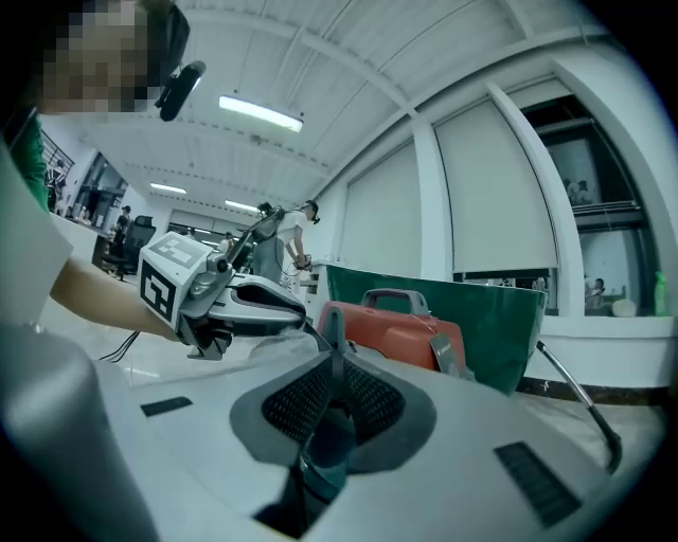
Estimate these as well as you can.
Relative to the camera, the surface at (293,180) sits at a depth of 11 feet.
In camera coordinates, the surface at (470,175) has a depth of 3 feet.
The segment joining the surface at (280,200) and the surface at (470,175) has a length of 14 feet.
